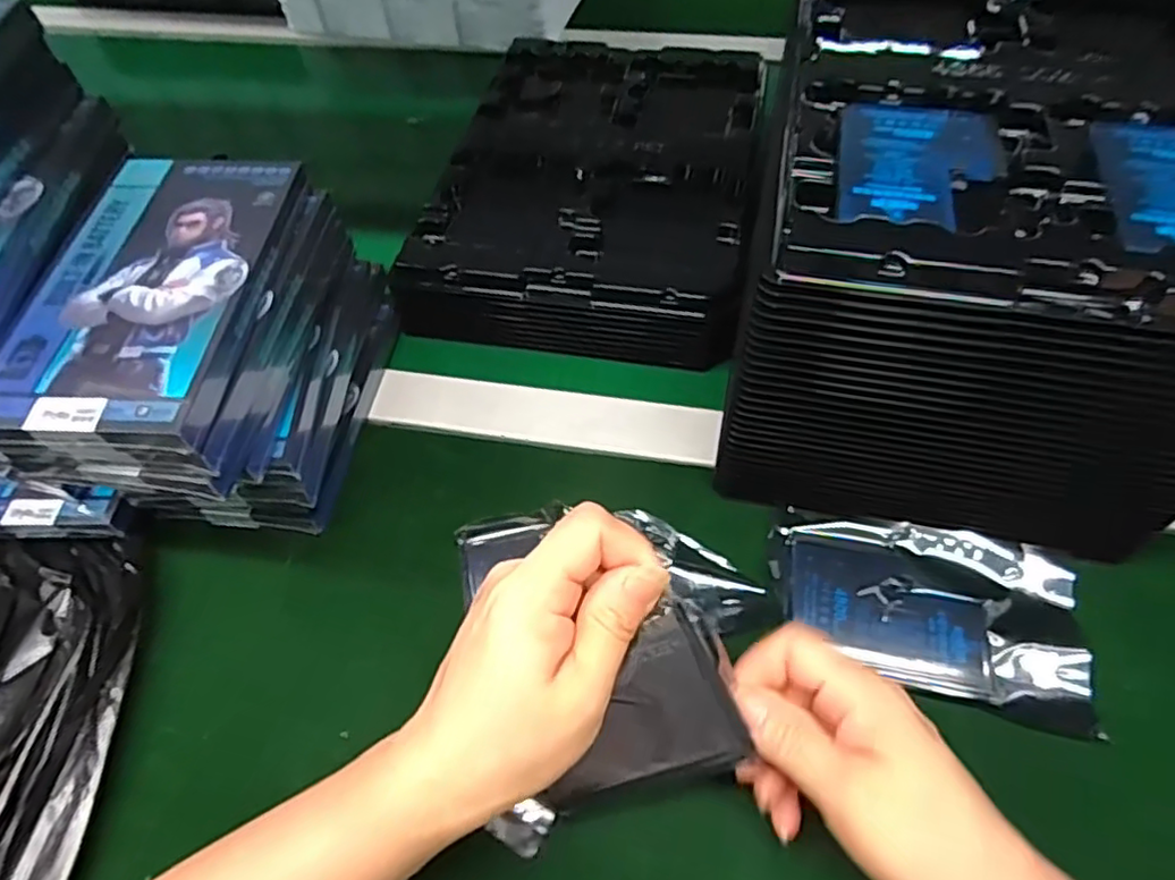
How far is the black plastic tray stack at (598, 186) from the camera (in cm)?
50.7
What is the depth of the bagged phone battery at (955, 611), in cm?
33.8
